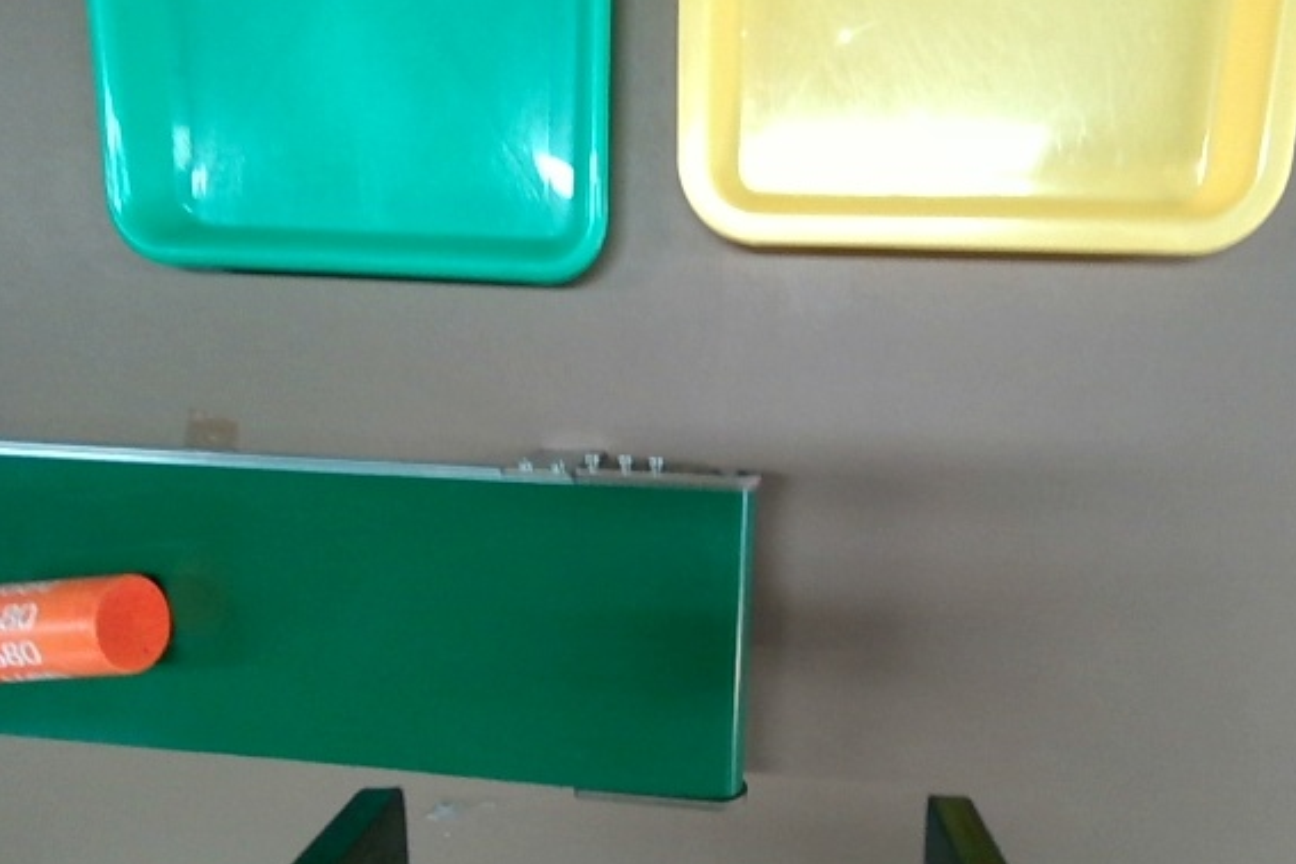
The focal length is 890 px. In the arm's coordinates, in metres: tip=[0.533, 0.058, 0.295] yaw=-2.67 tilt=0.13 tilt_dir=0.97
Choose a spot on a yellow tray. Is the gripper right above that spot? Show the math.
Yellow tray: pixel (938, 97)
Spot straight below the gripper: (771, 508)
Gap right in the picture ≈ 0.080 m
Gap up in the picture ≈ 0.196 m
Picture right, in the arm's axes = (cos(yaw), sin(yaw)) = (cos(-2.67), sin(-2.67)) = (-0.891, -0.454)
Picture up, in the arm's axes = (-sin(yaw), cos(yaw)) = (0.454, -0.891)
Move = gap right * picture right + gap up * picture up = 0.080 * (-0.891, -0.454) + 0.196 * (0.454, -0.891) = (0.018, -0.211) m
Target = tip + move = (0.533, 0.058) + (0.018, -0.211) = (0.551, -0.153) m
Length of the move = sqrt(0.018^2 + (-0.211)^2) = 0.212 m
Lined up (within 0.02 m)? 0.212 >= 0.02, so no
